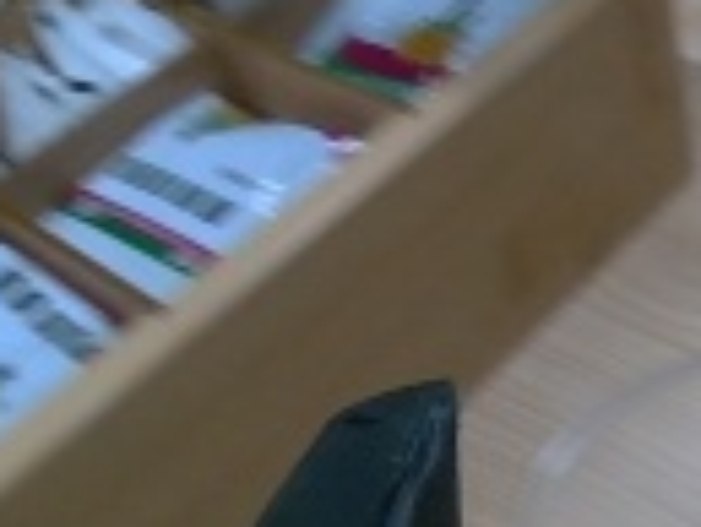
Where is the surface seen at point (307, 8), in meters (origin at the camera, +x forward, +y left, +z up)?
(0.325, 0.009, 0.065)

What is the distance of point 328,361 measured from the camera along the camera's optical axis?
0.263 meters

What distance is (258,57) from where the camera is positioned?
0.306 m

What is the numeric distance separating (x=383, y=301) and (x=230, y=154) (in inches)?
1.93

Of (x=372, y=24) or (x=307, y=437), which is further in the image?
(x=372, y=24)

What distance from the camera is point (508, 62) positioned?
270 millimetres

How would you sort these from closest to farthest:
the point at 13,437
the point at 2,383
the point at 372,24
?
the point at 13,437, the point at 2,383, the point at 372,24

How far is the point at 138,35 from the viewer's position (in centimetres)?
32.1

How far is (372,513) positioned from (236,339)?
167 millimetres

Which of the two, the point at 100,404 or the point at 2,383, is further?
the point at 2,383

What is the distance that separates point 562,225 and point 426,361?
5.1 centimetres

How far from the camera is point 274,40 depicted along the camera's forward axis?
0.321 metres

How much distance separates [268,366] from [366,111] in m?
0.066

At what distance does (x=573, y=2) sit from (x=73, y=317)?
0.130 metres

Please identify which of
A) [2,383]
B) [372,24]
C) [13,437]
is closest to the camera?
[13,437]

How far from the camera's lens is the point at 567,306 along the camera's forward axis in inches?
12.34

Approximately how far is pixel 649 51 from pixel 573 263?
5.8cm

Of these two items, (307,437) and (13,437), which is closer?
(13,437)

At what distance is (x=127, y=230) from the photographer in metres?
0.280

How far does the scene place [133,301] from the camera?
0.836ft

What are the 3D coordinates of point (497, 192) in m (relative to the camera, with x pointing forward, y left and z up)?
(0.279, -0.035, 0.016)

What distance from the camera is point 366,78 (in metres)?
0.301

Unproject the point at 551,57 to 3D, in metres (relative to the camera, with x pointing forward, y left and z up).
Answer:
(0.274, -0.046, 0.048)
